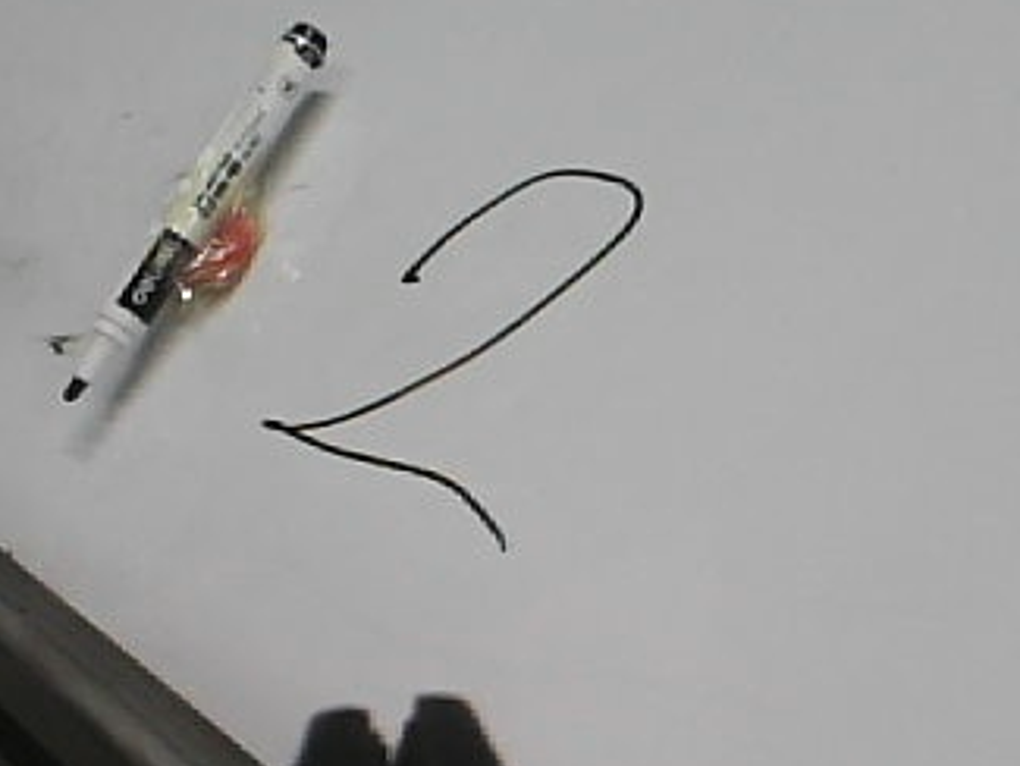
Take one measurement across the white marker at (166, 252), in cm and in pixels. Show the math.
True size ≈ 13.8 cm
Edges: (69, 401), (314, 29)
Size in the image = sqrt((314 - 69)^2 + (401 - 29)^2) = 445 px
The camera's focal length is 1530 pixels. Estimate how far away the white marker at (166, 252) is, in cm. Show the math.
Distance from the camera = focal length * true size / size in the image = 1530 * 13.8 / 445 = 47.4 cm
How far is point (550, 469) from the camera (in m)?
0.378
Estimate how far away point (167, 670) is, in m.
0.409
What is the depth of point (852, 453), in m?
0.338
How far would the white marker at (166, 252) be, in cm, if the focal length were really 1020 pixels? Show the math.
Distance from the camera = focal length * true size / size in the image = 1020 * 13.8 / 445 = 31.6 cm
